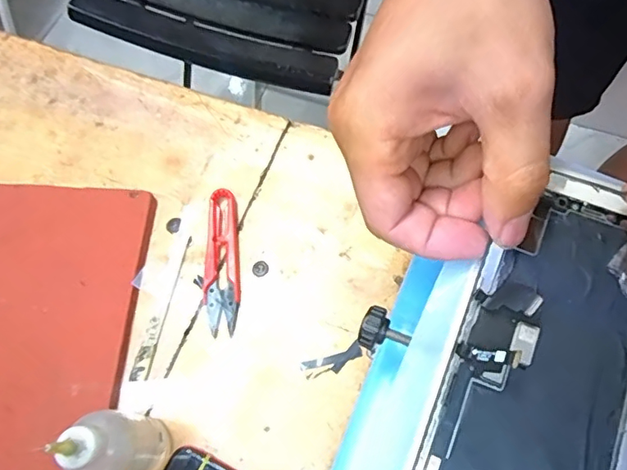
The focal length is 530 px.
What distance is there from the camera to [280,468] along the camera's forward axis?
1.044 ft

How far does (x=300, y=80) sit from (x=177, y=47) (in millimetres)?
193

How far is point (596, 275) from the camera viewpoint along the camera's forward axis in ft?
0.68

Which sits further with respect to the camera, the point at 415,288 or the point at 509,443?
the point at 415,288

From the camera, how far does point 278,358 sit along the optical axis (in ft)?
1.13

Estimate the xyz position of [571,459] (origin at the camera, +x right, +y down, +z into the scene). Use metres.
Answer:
(0.092, 0.081, 0.182)

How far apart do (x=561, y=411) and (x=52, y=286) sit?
0.32m

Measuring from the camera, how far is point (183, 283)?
0.37m

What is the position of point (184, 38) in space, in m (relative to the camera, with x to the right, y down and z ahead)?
(-0.184, -0.284, 0.775)

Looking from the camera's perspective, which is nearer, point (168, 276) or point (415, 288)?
point (415, 288)

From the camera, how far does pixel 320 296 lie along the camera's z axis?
14.15 inches

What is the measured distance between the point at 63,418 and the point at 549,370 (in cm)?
28.7

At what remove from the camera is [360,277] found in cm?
36.1

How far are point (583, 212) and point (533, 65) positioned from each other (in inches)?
3.16

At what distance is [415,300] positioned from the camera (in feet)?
0.91

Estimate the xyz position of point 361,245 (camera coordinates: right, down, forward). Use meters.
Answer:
(0.034, 0.007, 0.368)

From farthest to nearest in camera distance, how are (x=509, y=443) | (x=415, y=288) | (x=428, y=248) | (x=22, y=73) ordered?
(x=22, y=73) → (x=415, y=288) → (x=428, y=248) → (x=509, y=443)

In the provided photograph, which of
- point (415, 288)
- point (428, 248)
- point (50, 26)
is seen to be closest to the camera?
point (428, 248)

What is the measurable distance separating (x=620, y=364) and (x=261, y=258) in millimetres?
238

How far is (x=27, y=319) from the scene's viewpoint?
14.12 inches

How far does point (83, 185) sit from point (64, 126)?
0.193 ft

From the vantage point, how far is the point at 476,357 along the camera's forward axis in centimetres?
19.4
